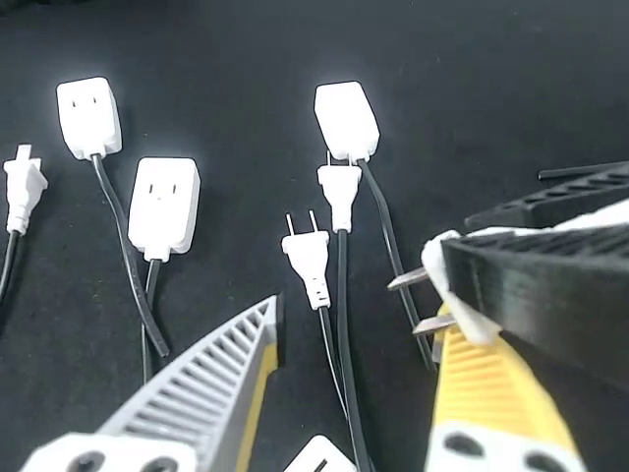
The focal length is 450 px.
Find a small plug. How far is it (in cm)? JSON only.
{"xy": [307, 248], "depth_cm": 22.9}
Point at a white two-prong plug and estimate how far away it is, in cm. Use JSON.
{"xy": [339, 181], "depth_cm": 25.7}
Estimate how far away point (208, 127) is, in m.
0.29
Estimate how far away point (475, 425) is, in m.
0.08
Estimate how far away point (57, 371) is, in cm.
19.7
